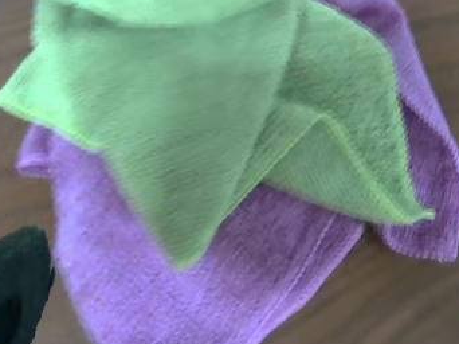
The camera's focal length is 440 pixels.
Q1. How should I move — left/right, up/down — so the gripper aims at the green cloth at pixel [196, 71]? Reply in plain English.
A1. 1 inch to the left and 1 inch up to line up with the green cloth at pixel [196, 71].

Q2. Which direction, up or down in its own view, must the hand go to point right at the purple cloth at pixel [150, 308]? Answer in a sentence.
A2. It has to go down to point at the purple cloth at pixel [150, 308].

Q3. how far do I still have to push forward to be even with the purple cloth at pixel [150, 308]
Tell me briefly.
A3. Something like 2 inches.

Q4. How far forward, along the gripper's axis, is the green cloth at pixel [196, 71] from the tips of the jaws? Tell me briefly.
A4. About 3 inches.

